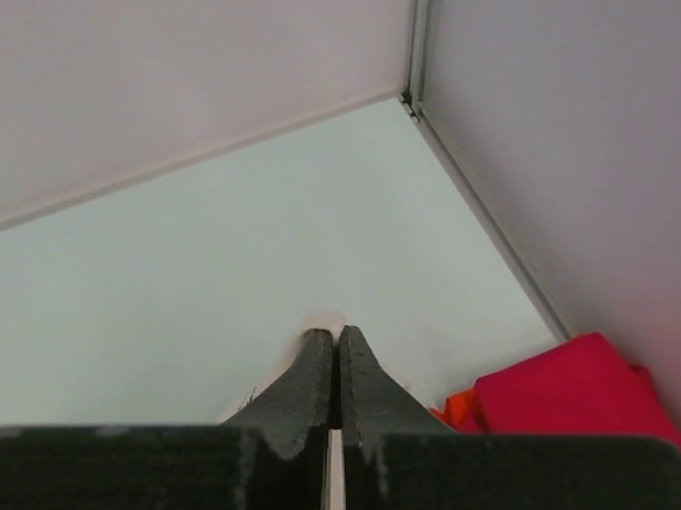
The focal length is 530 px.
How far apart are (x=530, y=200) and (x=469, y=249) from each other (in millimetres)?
93

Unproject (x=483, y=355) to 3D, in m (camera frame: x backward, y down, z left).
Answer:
(-0.585, 0.113, -0.161)

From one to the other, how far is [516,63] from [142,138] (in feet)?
1.575

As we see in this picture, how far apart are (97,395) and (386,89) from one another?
582mm

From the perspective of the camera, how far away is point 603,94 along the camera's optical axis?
464 millimetres

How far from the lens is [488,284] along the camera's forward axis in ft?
2.068

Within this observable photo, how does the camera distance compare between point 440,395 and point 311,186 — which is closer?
point 440,395

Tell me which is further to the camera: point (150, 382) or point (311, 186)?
point (311, 186)

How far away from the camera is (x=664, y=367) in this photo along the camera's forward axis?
0.511 m

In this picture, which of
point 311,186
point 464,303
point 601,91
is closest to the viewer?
point 601,91

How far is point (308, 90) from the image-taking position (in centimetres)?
75.8

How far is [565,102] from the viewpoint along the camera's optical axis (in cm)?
51.7

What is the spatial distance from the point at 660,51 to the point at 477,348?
33.4 cm

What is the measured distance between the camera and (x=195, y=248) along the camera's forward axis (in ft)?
2.203

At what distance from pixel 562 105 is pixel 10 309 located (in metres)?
0.674

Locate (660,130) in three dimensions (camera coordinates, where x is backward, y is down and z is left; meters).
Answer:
(-0.419, -0.100, -0.256)

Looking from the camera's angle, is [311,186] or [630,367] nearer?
[630,367]

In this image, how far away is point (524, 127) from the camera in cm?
59.6

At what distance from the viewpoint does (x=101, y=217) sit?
0.706m

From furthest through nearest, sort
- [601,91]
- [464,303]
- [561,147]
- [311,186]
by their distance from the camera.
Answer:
1. [311,186]
2. [464,303]
3. [561,147]
4. [601,91]

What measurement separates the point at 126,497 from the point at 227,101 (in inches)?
28.87

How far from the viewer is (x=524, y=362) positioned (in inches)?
20.99

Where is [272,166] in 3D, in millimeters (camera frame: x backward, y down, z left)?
(-738, -123, 94)
